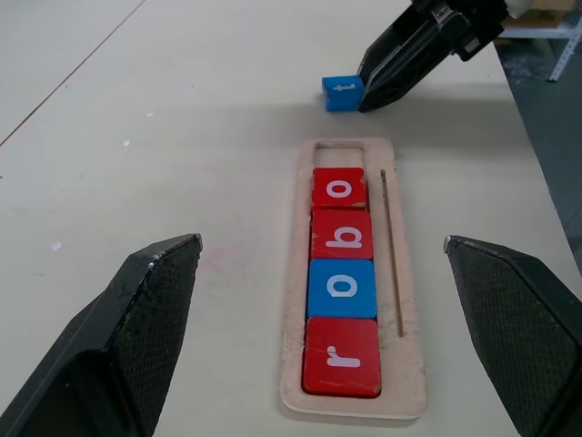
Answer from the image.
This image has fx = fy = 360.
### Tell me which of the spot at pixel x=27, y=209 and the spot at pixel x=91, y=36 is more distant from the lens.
The spot at pixel x=91, y=36 is more distant.

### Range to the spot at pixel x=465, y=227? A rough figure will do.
Its depth is about 20 cm.

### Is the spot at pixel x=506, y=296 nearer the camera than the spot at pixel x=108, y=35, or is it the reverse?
Closer: the spot at pixel x=506, y=296

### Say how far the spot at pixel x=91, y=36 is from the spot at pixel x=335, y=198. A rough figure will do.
Around 34 cm.

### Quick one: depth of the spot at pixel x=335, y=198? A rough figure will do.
It's about 21 cm away.

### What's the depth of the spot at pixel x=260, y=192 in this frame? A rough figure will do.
22 cm or so.

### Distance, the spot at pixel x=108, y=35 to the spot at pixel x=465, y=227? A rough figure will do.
Somewhere around 39 cm.

